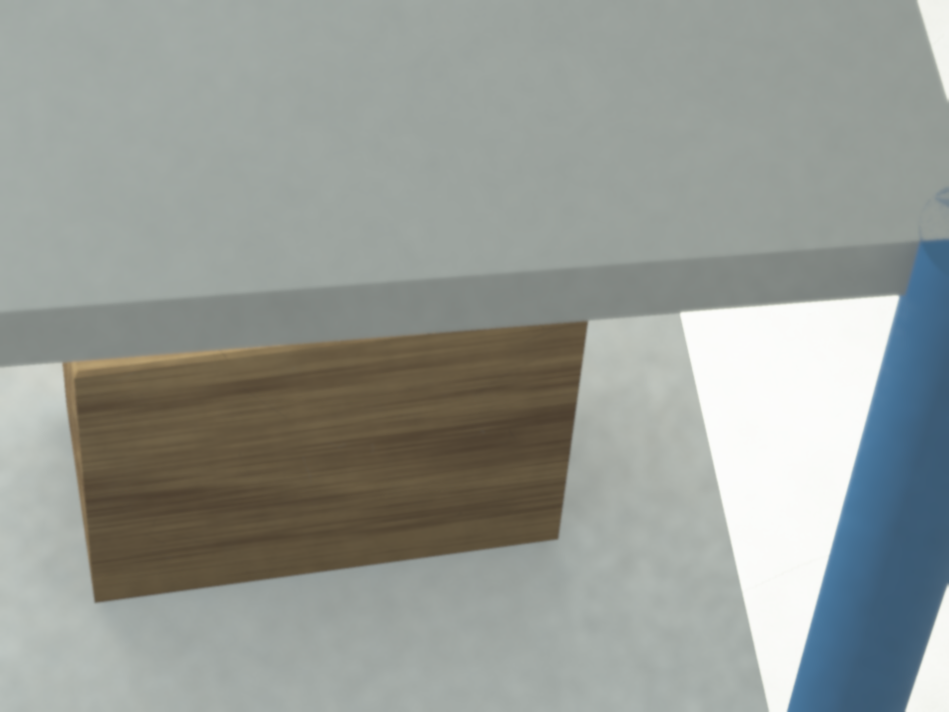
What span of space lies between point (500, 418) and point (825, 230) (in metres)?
0.153

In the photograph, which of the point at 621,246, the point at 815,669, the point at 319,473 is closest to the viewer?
the point at 621,246

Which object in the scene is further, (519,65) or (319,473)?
(319,473)

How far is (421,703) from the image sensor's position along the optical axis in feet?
1.848

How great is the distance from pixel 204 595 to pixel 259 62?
18.2 cm

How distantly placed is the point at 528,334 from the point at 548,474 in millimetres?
46

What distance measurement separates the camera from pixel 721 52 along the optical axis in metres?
0.422

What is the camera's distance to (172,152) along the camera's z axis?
1.331ft

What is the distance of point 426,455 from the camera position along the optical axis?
1.815ft

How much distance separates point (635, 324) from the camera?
61.9 cm

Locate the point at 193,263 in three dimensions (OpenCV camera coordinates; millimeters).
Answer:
(-37, -12, 395)

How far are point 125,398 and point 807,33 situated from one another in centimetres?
15.3

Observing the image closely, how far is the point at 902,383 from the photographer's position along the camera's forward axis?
422 millimetres

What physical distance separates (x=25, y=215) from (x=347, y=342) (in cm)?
12.9

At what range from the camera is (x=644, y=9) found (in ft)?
1.397

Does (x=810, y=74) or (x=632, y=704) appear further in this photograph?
(x=632, y=704)

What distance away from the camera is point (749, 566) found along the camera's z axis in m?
1.028

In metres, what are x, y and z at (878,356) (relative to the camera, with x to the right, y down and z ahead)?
(0.145, 0.000, 1.084)

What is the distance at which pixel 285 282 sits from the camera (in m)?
0.394

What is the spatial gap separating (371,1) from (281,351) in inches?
4.27

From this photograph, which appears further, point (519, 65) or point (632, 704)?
point (632, 704)

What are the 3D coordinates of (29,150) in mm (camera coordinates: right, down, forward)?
(-60, -27, 405)

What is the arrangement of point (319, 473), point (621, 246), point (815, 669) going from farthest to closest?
point (319, 473) > point (815, 669) > point (621, 246)
